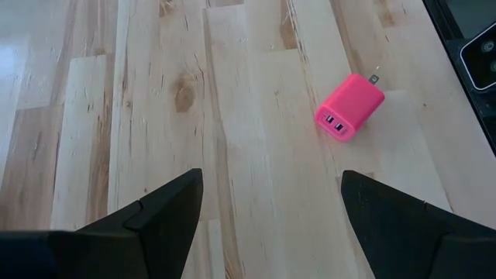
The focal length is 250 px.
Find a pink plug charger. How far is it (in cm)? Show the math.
Location: (355, 99)
Edges: (328, 131), (375, 76)
Size in the image = √((375 - 328)² + (131 - 76)²) = 72 px
Physical size ≈ 5.8 cm
Depth = focal length × physical size / size in the image = 250 × 5.8 / 72 = 20.1 cm
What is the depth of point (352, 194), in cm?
9.7
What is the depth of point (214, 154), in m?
0.208
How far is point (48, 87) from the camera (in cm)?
23.2
